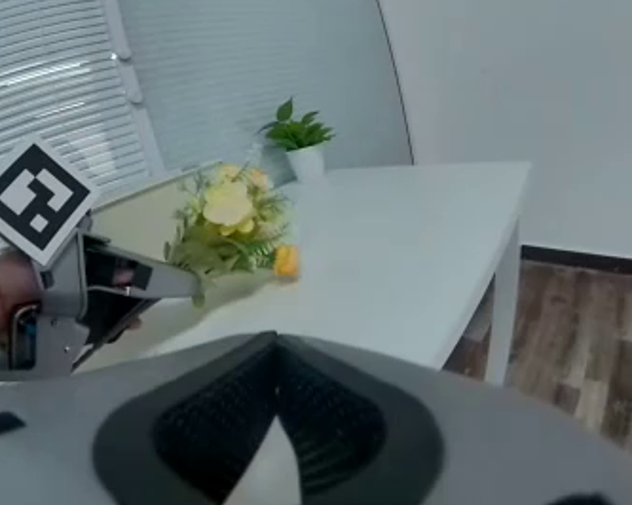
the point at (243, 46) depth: 25 inches
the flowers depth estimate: 10 inches
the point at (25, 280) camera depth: 5 inches
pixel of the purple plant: Purple plant not visible
